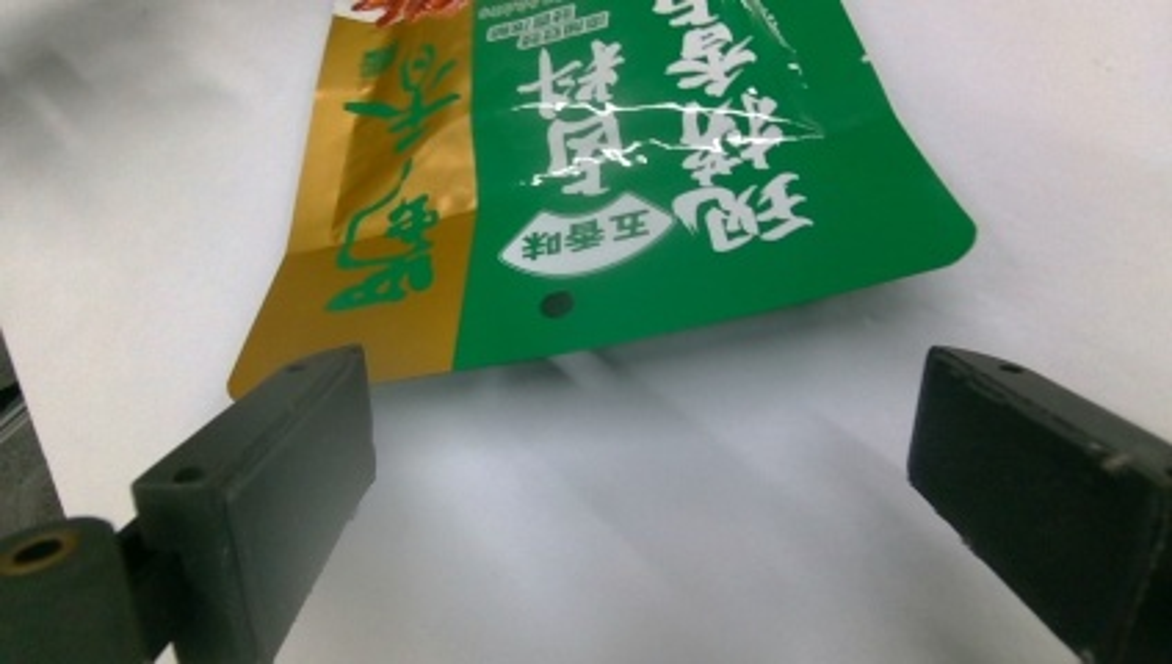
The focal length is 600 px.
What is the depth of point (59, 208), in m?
0.215
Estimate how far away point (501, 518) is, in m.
0.128
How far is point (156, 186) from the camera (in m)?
0.208
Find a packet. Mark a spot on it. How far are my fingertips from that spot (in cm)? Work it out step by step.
Where the fingertips would meet: at (632, 366), depth ≈ 11.2 cm
Packet: at (603, 172), depth ≈ 14.8 cm
Forward = object depth − fingertip depth = 14.8 − 11.2 = 3.6 cm
Right of the fingertips ≈ -0.4 cm
Down from the fingertips ≈ -4.6 cm
Distance = √(forward² + right² + down²) = √(3.6² + (-0.4)² + (-4.6)²) = 5.9 cm
